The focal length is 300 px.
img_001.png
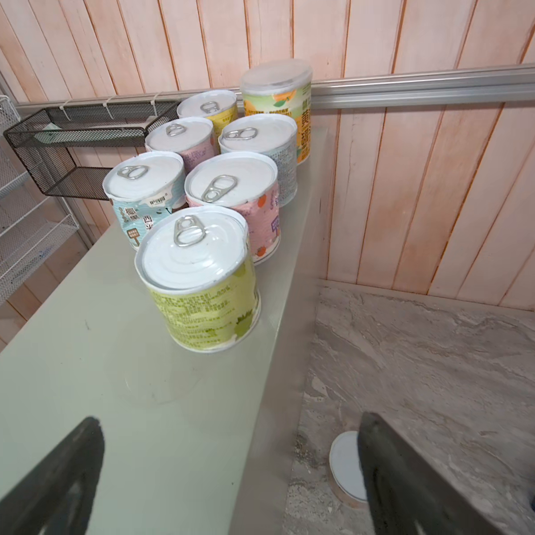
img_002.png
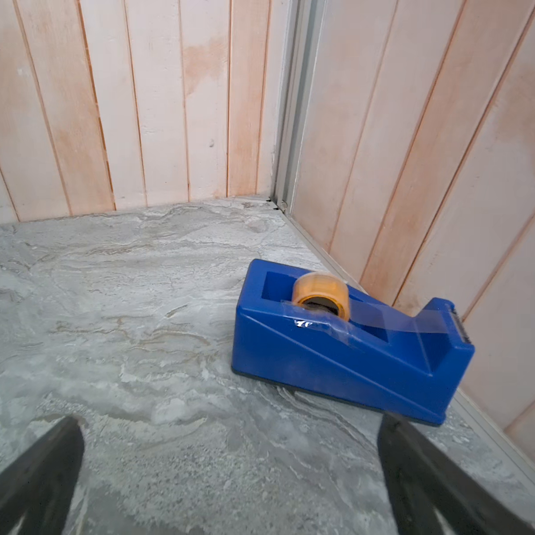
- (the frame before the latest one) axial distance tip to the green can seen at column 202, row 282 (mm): 84
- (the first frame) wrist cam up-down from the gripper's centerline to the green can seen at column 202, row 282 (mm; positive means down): -3
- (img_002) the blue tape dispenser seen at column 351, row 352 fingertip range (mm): 129
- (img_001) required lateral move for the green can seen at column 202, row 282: left
